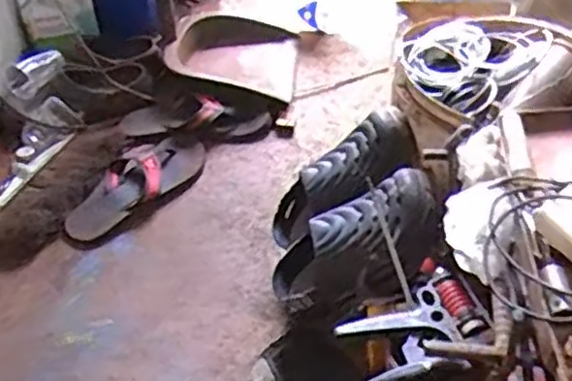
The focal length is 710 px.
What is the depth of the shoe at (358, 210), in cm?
95.4
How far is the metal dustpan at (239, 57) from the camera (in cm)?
140.0
